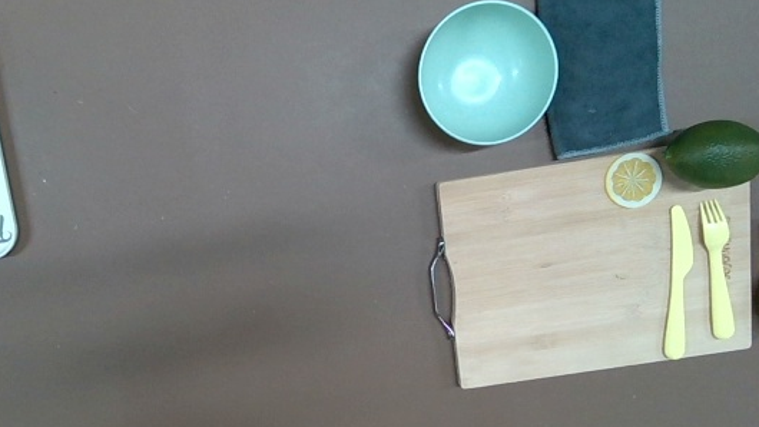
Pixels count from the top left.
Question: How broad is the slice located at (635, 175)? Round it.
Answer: Around 6 cm, I'd say.

